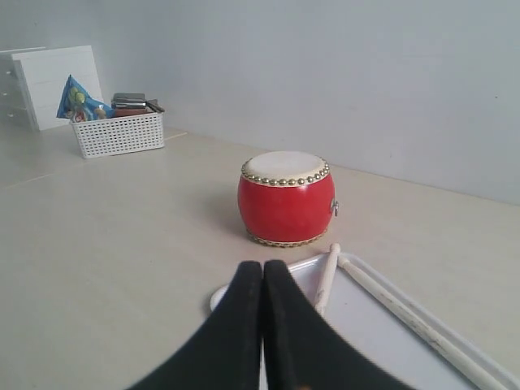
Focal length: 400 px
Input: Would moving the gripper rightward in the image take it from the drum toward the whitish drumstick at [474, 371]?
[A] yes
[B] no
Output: A
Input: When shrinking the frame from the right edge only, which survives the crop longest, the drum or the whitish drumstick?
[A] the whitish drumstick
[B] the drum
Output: B
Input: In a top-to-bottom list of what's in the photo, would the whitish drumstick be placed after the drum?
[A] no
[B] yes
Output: B
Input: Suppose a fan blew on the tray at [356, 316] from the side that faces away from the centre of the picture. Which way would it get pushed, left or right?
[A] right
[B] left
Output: B
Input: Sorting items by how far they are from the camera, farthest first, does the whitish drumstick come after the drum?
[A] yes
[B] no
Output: A
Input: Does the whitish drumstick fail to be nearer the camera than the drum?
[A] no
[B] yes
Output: A
